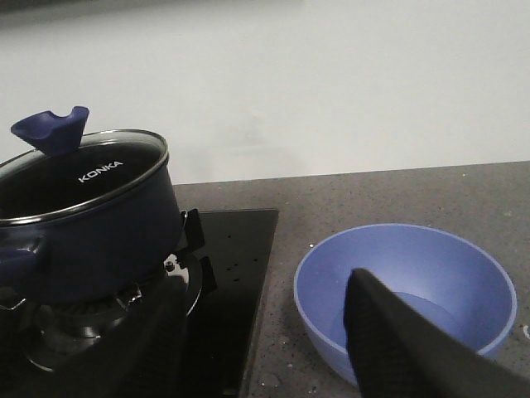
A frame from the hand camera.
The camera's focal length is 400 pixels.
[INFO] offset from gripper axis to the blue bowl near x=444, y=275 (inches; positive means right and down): 5.8, 4.5
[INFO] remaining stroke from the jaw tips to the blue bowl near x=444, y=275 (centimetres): 19.1
